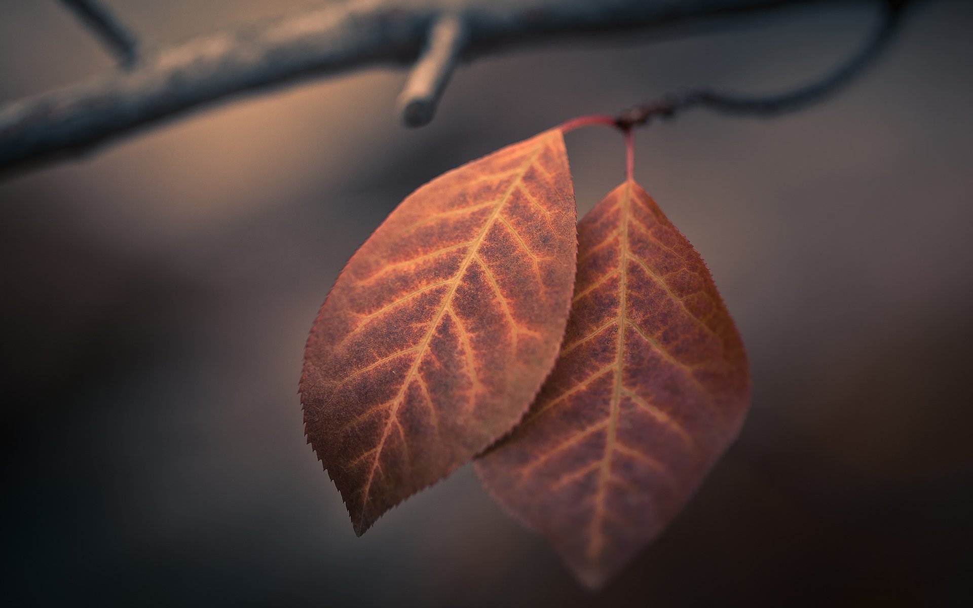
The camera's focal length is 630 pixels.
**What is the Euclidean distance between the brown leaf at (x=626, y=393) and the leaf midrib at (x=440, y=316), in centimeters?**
2.4 centimeters

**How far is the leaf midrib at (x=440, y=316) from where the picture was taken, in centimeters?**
7.8 centimeters

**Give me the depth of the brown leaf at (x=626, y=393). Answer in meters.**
0.074 meters

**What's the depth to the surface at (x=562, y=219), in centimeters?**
8.1 centimeters

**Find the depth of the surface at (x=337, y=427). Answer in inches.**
3.0 inches

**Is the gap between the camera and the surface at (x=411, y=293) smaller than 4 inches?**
yes

